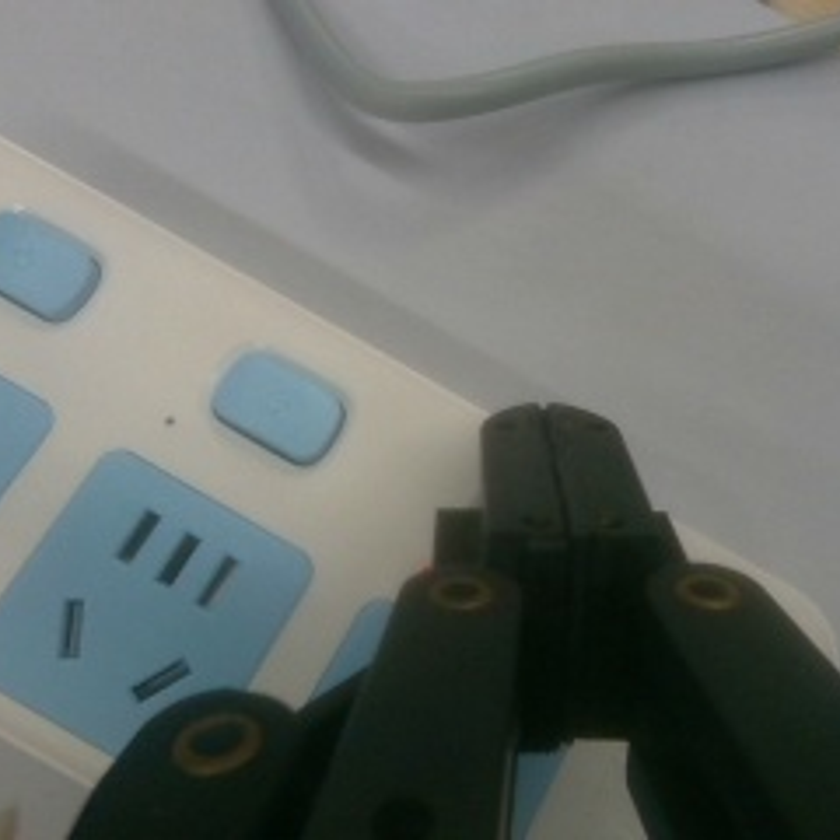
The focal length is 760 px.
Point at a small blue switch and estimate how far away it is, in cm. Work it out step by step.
Pixel: (26, 257)
Endpoints: (13, 298), (54, 225)
Apparent span = √((54 - 13)² + (298 - 225)²) = 84 px
True span ≈ 1.2 cm
Distance = focal length × true span / apparent span = 760 × 1.2 / 84 = 10.9 cm
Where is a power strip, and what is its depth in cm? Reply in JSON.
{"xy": [96, 481], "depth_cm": 10.4}
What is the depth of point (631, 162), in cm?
16.2
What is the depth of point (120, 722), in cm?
9.8
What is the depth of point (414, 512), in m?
0.11
